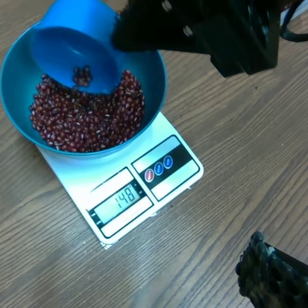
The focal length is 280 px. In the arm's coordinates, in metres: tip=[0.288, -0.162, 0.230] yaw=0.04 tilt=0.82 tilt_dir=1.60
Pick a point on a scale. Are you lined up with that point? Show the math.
Scale: at (97, 175)
Going straight down, the gripper lands at: (109, 258)
Gap right in the image ≈ -0.016 m
Gap up in the image ≈ 0.091 m
Image right, in the arm's axes = (cos(yaw), sin(yaw)) = (cos(0.04), sin(0.04)) = (0.999, 0.040)
Image up, in the arm's axes = (-sin(yaw), cos(yaw)) = (-0.040, 0.999)
Move = gap right * image right + gap up * image up = -0.016 * (0.999, 0.040) + 0.091 * (-0.040, 0.999) = (-0.020, 0.090) m
New position = tip + move = (0.288, -0.162) + (-0.020, 0.090) = (0.268, -0.072) m
Distance to move = sqrt((-0.020)^2 + 0.090^2) = 0.092 m
Lined up (within 0.02 m)? 0.092 >= 0.02, so no
